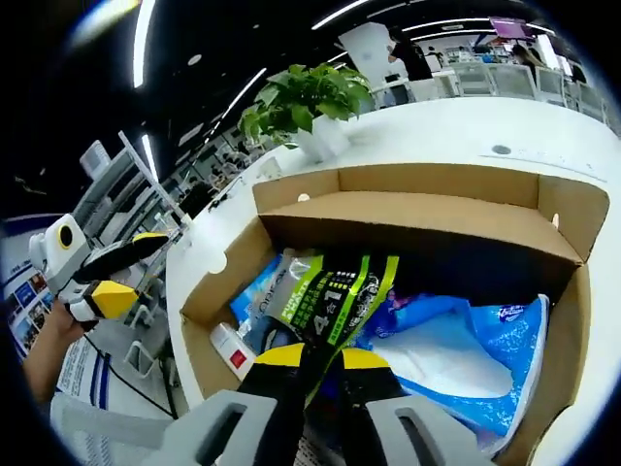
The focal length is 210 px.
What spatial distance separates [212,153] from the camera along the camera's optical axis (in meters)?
5.054

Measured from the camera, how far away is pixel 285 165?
78.4 centimetres

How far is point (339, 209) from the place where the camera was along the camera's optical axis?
0.180m

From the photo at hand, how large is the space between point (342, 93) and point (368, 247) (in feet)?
1.551

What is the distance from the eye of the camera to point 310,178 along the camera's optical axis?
28.6 centimetres

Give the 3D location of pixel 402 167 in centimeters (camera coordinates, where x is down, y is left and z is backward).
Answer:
(-10.4, -10.5, -23.2)

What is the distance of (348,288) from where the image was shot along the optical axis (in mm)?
138

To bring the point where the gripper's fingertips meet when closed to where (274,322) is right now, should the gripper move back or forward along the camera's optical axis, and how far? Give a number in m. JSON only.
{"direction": "forward", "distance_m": 0.044}

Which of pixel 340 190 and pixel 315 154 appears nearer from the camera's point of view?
pixel 340 190

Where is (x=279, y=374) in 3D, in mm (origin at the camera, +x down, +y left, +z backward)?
(51, 16, -72)

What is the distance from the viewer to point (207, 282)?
0.205 m

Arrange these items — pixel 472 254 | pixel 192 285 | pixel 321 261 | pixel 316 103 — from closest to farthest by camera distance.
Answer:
1. pixel 472 254
2. pixel 321 261
3. pixel 316 103
4. pixel 192 285

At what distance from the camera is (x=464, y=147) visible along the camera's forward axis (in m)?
0.277

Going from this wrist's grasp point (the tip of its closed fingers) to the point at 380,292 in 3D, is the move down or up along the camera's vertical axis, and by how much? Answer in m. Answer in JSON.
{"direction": "up", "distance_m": 0.029}

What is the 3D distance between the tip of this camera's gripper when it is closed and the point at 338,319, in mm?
9

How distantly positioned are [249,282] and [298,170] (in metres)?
0.489

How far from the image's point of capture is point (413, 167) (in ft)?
0.723

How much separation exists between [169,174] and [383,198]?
6.644 meters

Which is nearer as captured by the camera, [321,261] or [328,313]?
[328,313]

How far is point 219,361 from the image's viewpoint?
0.155 meters

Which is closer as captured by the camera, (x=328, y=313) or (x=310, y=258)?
(x=328, y=313)

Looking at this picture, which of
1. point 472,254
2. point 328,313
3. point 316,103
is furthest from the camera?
point 316,103

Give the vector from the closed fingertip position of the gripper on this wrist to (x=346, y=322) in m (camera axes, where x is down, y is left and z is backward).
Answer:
(-0.009, -0.006, 0.006)

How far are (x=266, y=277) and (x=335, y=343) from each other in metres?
0.142

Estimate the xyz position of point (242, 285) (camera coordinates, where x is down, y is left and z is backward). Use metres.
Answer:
(0.044, 0.093, -0.233)

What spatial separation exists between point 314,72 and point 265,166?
0.337 m

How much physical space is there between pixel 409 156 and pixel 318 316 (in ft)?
1.154
